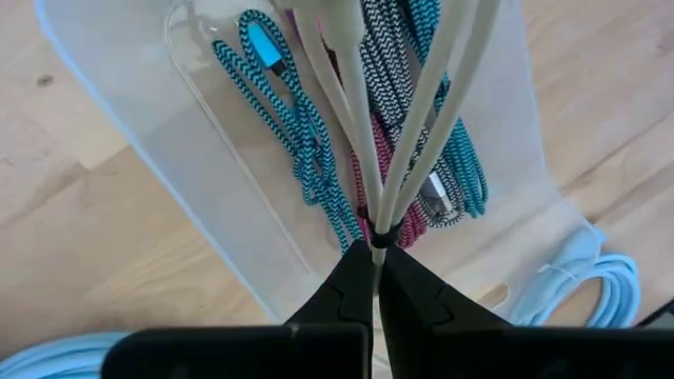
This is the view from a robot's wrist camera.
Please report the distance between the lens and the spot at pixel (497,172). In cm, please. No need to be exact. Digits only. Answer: 23
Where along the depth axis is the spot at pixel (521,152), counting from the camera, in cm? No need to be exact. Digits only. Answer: 23
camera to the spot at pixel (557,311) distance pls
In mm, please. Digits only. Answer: 309
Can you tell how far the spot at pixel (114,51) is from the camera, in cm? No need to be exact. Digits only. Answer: 14
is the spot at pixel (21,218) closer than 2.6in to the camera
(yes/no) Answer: No
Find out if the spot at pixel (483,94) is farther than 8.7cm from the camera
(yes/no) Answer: Yes
